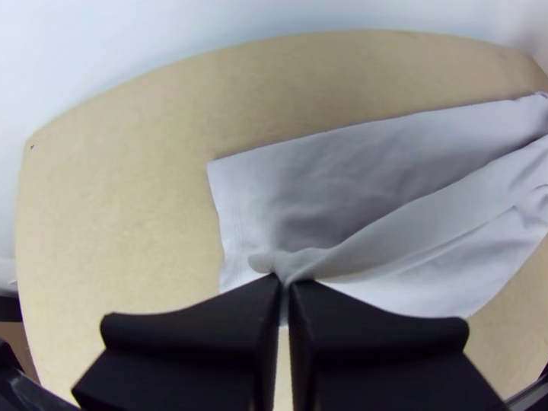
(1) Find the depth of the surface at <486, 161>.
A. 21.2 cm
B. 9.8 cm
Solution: A
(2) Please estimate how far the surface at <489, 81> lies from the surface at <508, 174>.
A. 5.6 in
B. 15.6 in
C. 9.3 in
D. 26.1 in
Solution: C
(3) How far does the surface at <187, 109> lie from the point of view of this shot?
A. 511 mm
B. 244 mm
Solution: B
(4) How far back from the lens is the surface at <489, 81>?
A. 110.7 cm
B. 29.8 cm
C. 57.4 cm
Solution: B
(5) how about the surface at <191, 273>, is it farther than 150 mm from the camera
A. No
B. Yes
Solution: B
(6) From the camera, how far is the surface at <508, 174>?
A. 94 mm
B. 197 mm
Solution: B
